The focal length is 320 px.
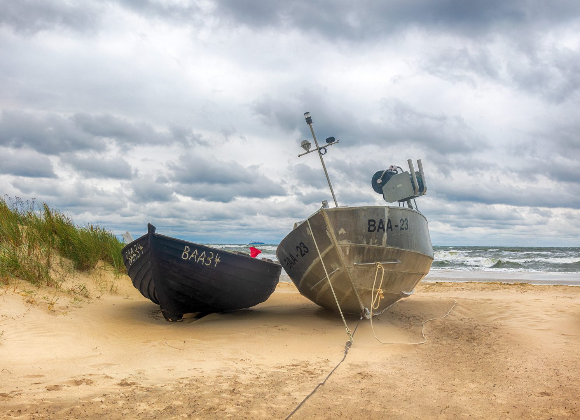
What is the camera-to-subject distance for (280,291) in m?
11.4

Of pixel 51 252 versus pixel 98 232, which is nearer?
pixel 51 252

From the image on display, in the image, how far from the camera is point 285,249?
19.8ft

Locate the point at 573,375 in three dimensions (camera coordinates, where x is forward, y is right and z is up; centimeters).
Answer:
(334, 291, -170)

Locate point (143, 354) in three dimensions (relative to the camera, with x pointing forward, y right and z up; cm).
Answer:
(373, -168, -166)

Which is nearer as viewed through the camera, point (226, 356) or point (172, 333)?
point (226, 356)

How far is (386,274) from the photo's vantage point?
17.3ft

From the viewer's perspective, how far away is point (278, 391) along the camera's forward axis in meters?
2.84

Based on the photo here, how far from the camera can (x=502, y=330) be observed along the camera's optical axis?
5.51m

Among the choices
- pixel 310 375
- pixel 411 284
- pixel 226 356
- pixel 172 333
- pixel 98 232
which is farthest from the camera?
pixel 98 232

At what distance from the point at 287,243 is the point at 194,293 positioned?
1.82 metres

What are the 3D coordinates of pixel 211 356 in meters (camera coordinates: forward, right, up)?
(3.83, -0.92, -1.73)

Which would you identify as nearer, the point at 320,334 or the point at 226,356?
the point at 226,356

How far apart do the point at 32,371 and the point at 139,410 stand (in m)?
1.43

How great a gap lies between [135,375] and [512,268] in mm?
20819

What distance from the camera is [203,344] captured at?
433cm

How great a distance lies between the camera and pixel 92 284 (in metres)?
7.18

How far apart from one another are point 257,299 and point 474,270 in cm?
1687

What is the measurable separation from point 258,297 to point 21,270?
4.09 meters

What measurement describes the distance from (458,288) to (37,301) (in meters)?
11.5

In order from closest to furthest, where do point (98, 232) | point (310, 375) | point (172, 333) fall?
1. point (310, 375)
2. point (172, 333)
3. point (98, 232)

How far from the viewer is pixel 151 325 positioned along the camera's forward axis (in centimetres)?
535

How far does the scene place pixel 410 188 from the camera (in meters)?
6.34
